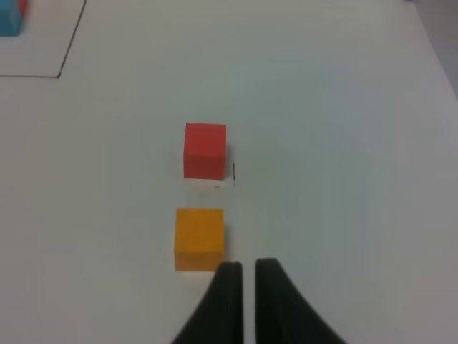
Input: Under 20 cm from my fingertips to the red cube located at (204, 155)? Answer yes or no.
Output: no
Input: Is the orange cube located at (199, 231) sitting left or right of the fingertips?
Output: Left, as far as I can tell.
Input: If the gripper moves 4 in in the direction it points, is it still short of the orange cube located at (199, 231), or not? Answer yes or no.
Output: yes
